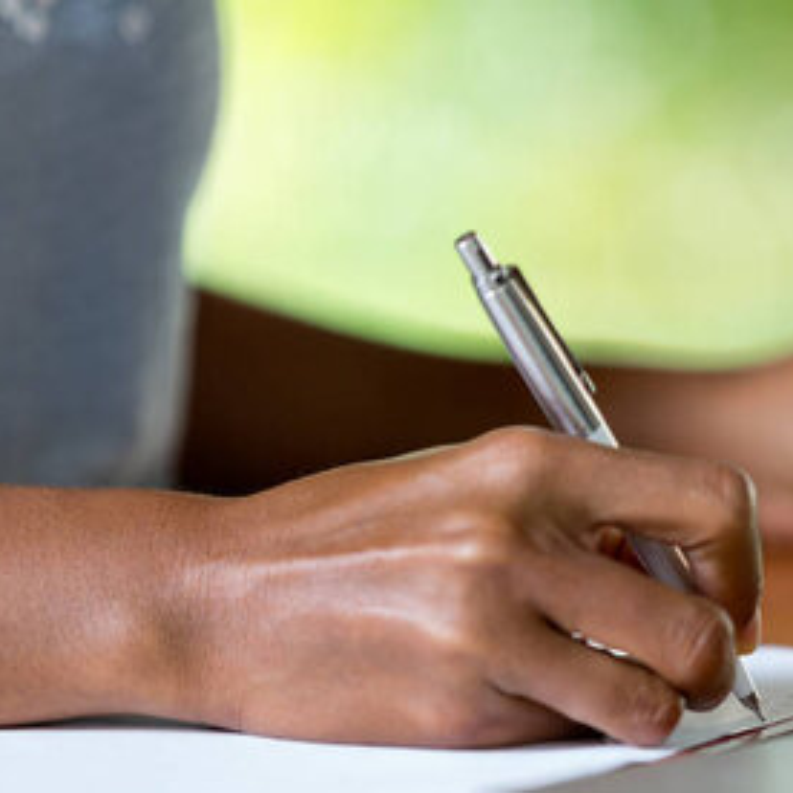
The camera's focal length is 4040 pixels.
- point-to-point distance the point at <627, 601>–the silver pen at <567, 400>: 7 cm.
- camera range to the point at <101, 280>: 113 cm.
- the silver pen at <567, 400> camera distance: 87 cm.
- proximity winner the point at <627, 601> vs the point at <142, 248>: The point at <627, 601>.
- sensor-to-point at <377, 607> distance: 82 cm.
